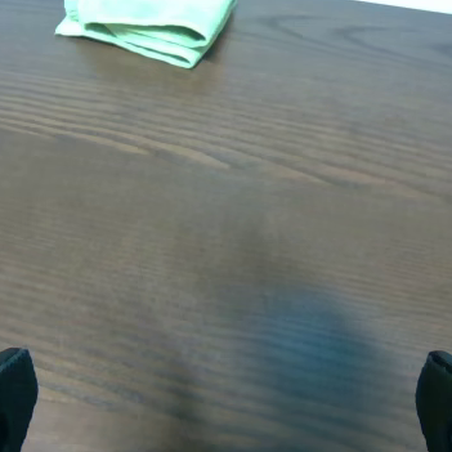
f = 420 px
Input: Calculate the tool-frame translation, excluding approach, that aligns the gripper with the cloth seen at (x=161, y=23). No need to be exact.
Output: 0.06 m to the left / 0.07 m up
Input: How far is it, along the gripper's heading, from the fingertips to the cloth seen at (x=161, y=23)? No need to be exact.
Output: around 0.35 m
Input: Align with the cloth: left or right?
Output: left
